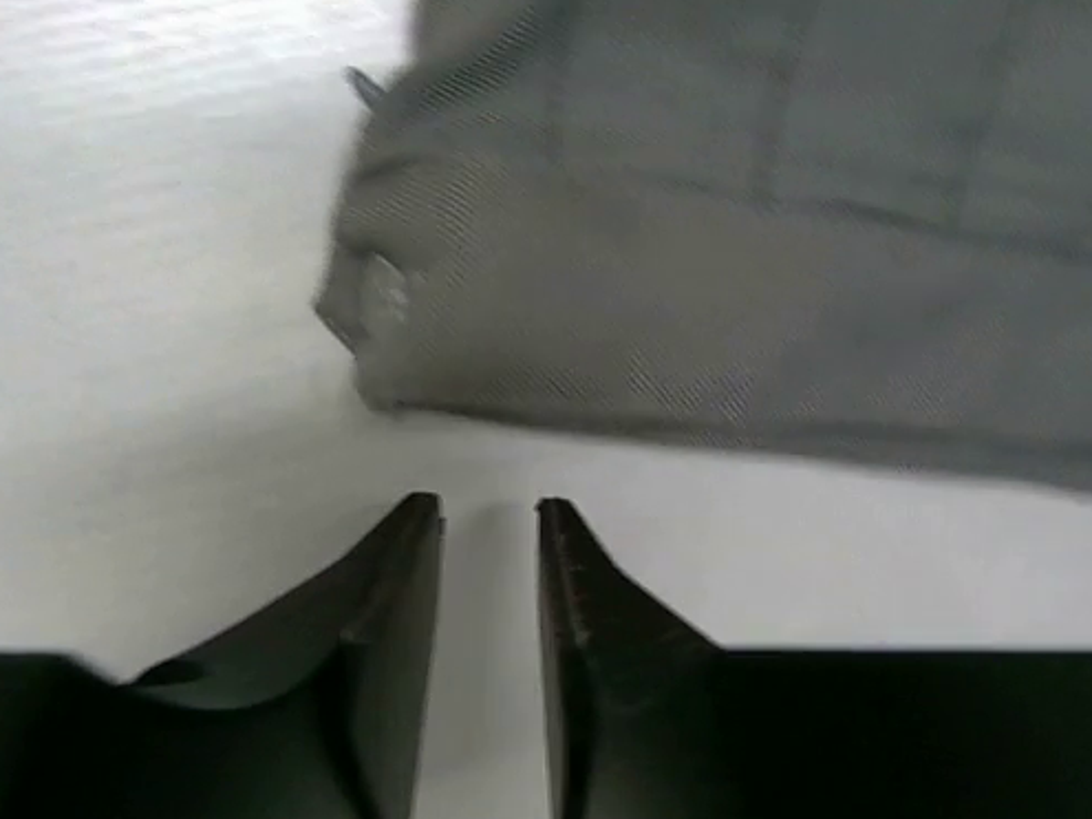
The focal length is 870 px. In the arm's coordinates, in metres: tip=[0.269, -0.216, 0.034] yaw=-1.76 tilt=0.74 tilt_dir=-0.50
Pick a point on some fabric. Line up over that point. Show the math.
Fabric: at (846, 168)
Where the gripper would land: (456, 478)
Error right in the image ≈ 0.073 m
Error up in the image ≈ 0.060 m
Image right, in the arm's axes = (cos(yaw), sin(yaw)) = (cos(-1.76), sin(-1.76)) = (-0.188, -0.982)
Image up, in the arm's axes = (-sin(yaw), cos(yaw)) = (0.982, -0.188)
Move = error right × image right + error up × image up = 0.073 × (-0.188, -0.982) + 0.060 × (0.982, -0.188) = (0.045, -0.083) m
New position = tip + move = (0.269, -0.216) + (0.045, -0.083) = (0.314, -0.299) m
Length of the move = √(0.045² + (-0.083)²) = 0.094 m
Already lined up (within 0.02 m)? 0.094 ≥ 0.02, so no
